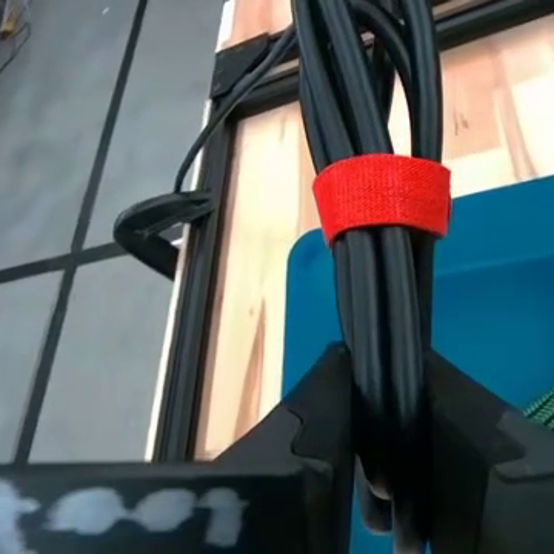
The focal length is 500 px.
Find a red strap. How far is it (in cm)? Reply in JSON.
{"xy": [377, 190], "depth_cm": 8.6}
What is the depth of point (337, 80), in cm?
9.2
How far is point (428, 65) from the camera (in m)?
0.091
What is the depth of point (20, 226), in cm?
216.3
